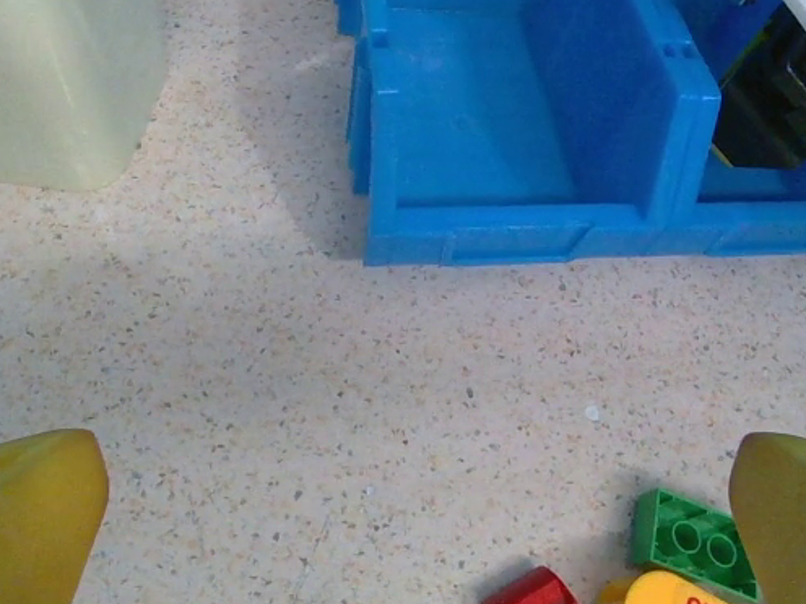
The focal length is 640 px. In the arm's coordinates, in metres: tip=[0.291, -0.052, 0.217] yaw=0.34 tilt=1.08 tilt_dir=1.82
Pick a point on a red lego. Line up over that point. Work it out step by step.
Red lego: at (538, 599)
Going straight down, the gripper lands at: (330, 591)
Gap right in the image ~ 0.083 m
Gap up in the image ~ -0.003 m
Image right, in the arm's axes = (cos(yaw), sin(yaw)) = (cos(0.34), sin(0.34)) = (0.943, 0.333)
Image up, in the arm's axes = (-sin(yaw), cos(yaw)) = (-0.333, 0.943)
Move = gap right * image right + gap up * image up = 0.083 * (0.943, 0.333) + (-0.003) * (-0.333, 0.943) = (0.079, 0.025) m
Target = tip + move = (0.291, -0.052) + (0.079, 0.025) = (0.370, -0.027) m
Length of the move = sqrt(0.079**2 + 0.025**2) = 0.083 m
Lined up before the move (within 0.02 m)? 0.083 >= 0.02, so no
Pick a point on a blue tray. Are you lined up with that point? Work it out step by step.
Blue tray: at (541, 47)
Going straight down, the gripper lands at: (330, 591)
Gap right in the image ~ 0.115 m
Gap up in the image ~ 0.329 m
Image right, in the arm's axes = (cos(yaw), sin(yaw)) = (cos(0.34), sin(0.34)) = (0.943, 0.333)
Image up, in the arm's axes = (-sin(yaw), cos(yaw)) = (-0.333, 0.943)
Move = gap right * image right + gap up * image up = 0.115 * (0.943, 0.333) + 0.329 * (-0.333, 0.943) = (-0.001, 0.349) m
Target = tip + move = (0.291, -0.052) + (-0.001, 0.349) = (0.290, 0.297) m
Length of the move = sqrt((-0.001)**2 + 0.349**2) = 0.349 m
Lined up (within 0.02 m)? 0.349 >= 0.02, so no
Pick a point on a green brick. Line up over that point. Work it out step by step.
Green brick: at (683, 536)
Going straight down, the gripper lands at: (330, 591)
Gap right in the image ~ 0.153 m
Gap up in the image ~ 0.023 m
Image right, in the arm's axes = (cos(yaw), sin(yaw)) = (cos(0.34), sin(0.34)) = (0.943, 0.333)
Image up, in the arm's axes = (-sin(yaw), cos(yaw)) = (-0.333, 0.943)
Move = gap right * image right + gap up * image up = 0.153 * (0.943, 0.333) + 0.023 * (-0.333, 0.943) = (0.137, 0.073) m
Target = tip + move = (0.291, -0.052) + (0.137, 0.073) = (0.428, 0.021) m
Length of the move = sqrt(0.137**2 + 0.073**2) = 0.155 m
Lined up before the move (within 0.02 m)? 0.155 >= 0.02, so no
